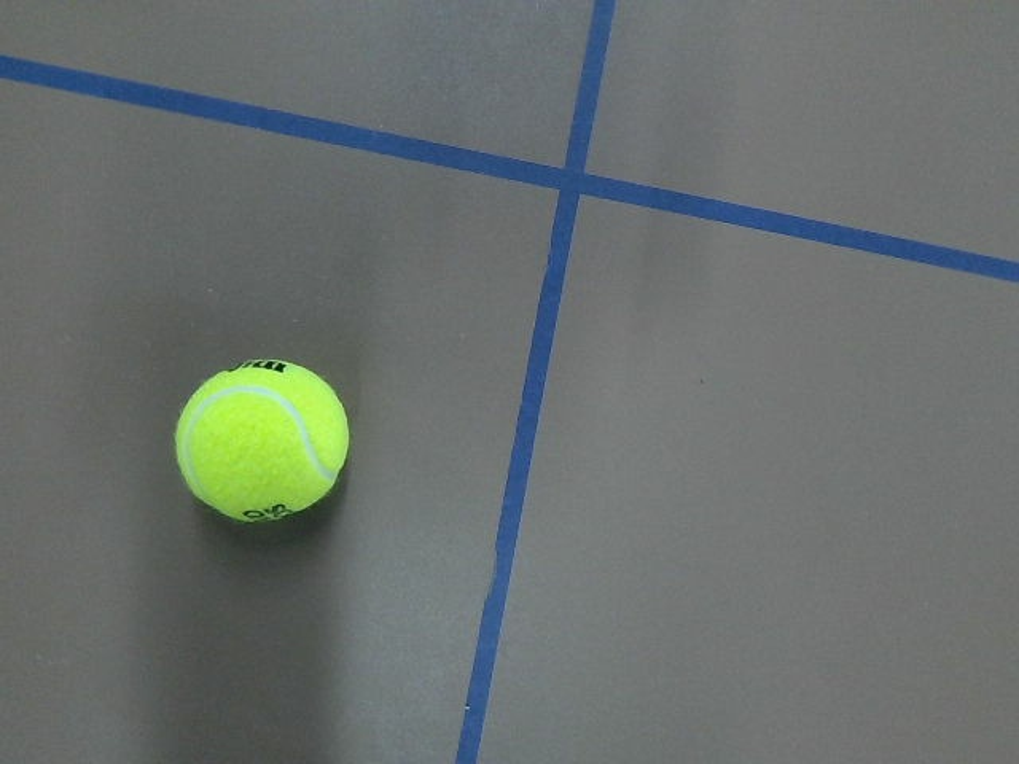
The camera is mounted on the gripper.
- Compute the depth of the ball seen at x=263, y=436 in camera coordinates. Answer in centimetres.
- The camera is 28.7 cm from the ball seen at x=263, y=436.
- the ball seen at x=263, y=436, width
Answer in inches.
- Maybe 2.6 in.
